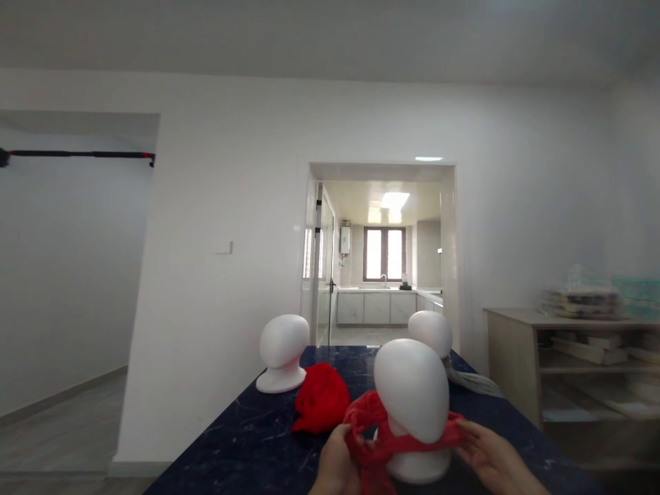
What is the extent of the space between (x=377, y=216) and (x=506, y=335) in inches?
139.03

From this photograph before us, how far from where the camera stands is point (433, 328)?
76.9 cm

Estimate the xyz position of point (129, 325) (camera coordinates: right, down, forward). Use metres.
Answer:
(-1.088, 0.572, 1.400)

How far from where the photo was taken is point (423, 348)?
18.53 inches

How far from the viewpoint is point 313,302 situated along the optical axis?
1.50 m

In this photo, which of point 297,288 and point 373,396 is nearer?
point 373,396

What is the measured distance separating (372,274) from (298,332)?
4.27 metres

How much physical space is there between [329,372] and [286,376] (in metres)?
0.15

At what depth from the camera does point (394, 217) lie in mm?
4260

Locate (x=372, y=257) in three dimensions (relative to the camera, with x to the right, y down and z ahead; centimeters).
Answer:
(97.1, 30.5, 476.7)

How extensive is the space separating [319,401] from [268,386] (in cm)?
19.9

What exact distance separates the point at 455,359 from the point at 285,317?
0.80 meters

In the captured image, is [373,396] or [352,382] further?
[352,382]

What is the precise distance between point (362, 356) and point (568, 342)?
1.07 meters

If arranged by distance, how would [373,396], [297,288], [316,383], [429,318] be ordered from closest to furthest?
[373,396] < [316,383] < [429,318] < [297,288]

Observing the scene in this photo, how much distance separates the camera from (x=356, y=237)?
457.2cm

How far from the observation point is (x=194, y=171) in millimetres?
1356

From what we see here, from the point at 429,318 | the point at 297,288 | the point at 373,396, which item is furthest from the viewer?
the point at 297,288

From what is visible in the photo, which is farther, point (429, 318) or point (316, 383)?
point (429, 318)

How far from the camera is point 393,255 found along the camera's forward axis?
15.389 ft

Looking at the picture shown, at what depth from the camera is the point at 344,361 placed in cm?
91.9

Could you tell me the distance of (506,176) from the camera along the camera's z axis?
1.35m

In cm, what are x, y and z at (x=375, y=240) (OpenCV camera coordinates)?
(104.1, -22.5, 479.9)
